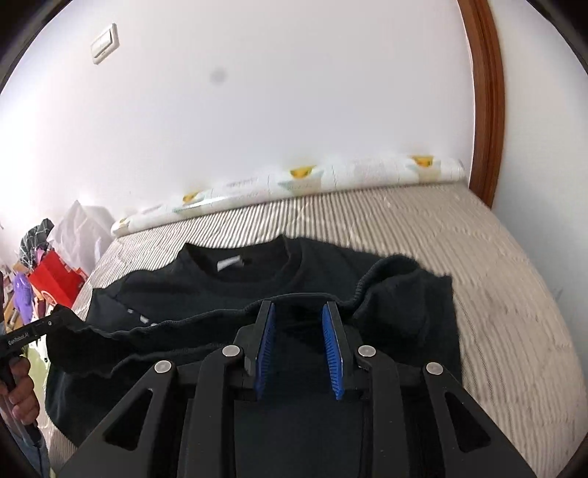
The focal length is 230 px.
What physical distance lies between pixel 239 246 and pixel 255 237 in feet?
0.098

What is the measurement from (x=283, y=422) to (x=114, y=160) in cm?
59.1

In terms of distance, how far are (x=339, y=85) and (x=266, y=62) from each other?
0.441ft

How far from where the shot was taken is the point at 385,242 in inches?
11.44

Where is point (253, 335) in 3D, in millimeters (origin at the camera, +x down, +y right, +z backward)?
(36, -18, -88)

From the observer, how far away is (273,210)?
399 millimetres

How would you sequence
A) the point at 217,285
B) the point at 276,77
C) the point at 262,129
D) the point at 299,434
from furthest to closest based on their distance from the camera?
the point at 262,129 → the point at 276,77 → the point at 217,285 → the point at 299,434

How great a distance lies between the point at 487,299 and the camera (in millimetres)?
191

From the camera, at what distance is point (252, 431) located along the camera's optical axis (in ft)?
0.437

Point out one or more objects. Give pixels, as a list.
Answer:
- hem [206,320]

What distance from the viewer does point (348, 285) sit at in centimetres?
23.0

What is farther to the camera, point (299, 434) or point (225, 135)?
point (225, 135)

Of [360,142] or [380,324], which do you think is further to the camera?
[360,142]

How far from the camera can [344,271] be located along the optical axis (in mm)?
243

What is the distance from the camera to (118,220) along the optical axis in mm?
466

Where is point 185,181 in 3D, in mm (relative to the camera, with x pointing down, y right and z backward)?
(-147, -243, -433)

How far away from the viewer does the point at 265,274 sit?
10.28 inches

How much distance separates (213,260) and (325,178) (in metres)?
0.242
